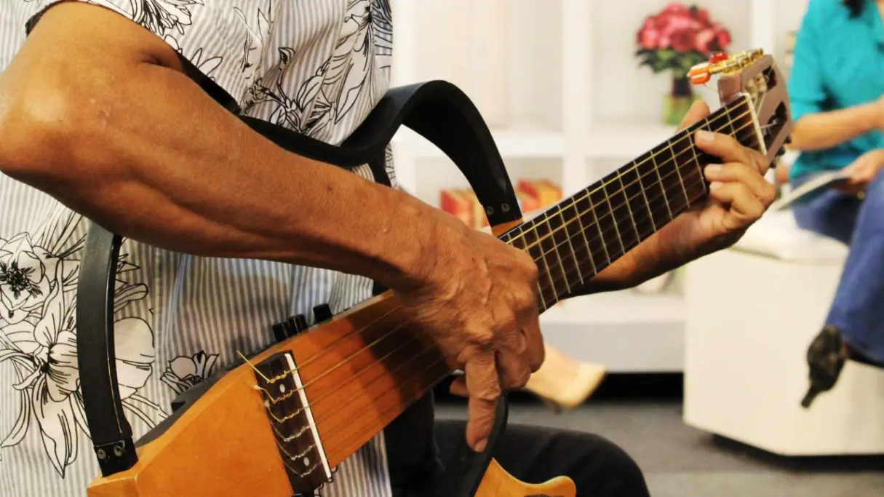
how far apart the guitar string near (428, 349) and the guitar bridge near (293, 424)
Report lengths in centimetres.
14.5 centimetres
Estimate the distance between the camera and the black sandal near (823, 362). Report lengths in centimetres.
253.9 centimetres
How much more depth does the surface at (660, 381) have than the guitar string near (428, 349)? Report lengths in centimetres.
217.1 centimetres
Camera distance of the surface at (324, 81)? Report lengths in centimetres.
107.5 centimetres
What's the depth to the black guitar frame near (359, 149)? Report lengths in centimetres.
110.4 centimetres
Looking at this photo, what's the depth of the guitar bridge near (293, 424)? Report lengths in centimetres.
103.6 centimetres
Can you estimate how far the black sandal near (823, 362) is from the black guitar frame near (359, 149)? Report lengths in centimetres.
163.9 centimetres
